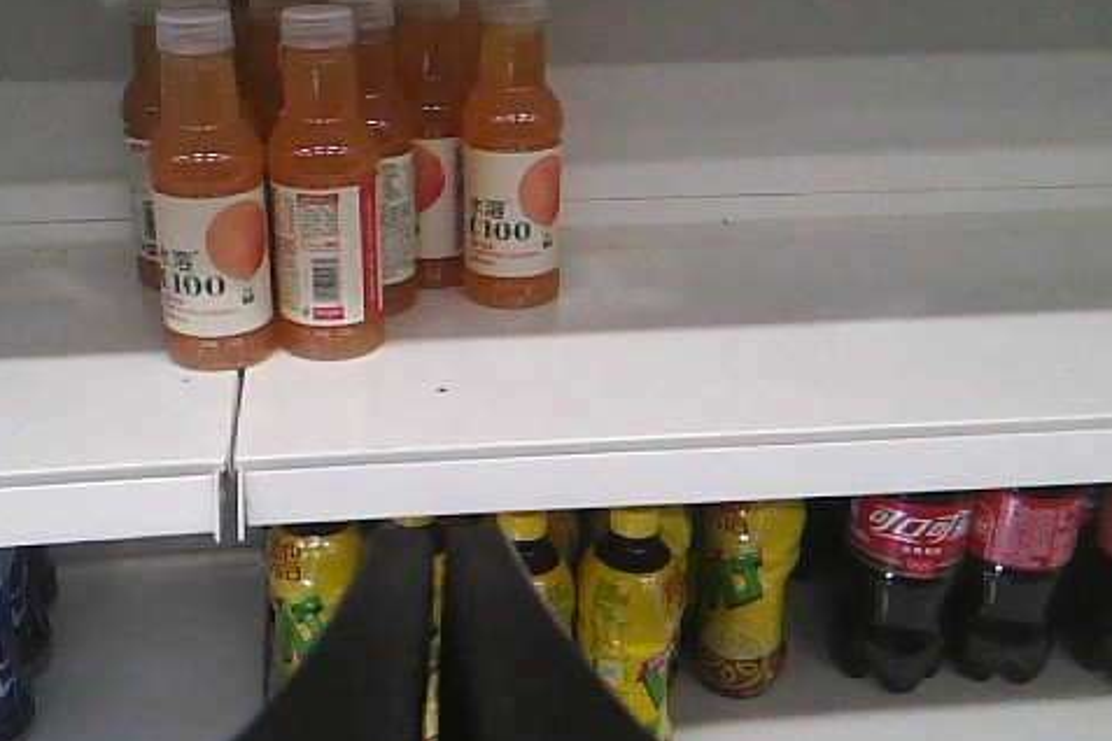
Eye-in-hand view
Not the length, the width: how wide is the orange juice bottles at x=325, y=187? (in inches) Just the number.
Answer: 2.3
how long the orange juice bottles at x=325, y=187 in real life
(in inches) Just the number.
Answer: 7.8
Any idea how far the orange juice bottles at x=325, y=187 is from the cola bottles at x=910, y=583? (in inches) Just the number.
Answer: 19.5
